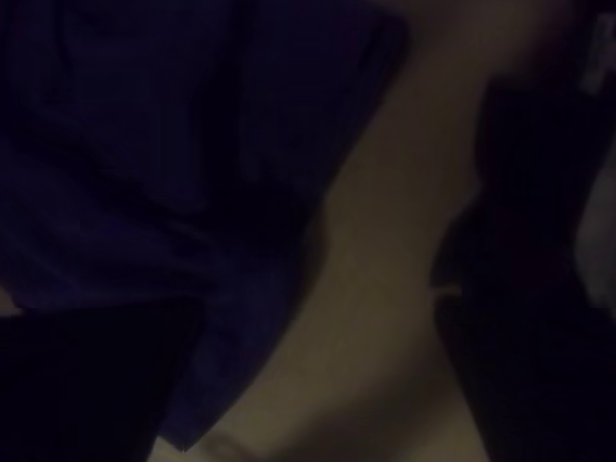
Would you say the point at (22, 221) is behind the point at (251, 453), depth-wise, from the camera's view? No.
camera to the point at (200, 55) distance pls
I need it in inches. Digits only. 7.9
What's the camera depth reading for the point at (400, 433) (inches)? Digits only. 8.9
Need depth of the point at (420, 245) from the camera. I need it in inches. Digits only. 8.4
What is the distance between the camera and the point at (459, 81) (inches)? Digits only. 8.0
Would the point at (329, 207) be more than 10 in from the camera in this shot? No.
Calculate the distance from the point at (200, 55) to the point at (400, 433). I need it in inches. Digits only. 11.0
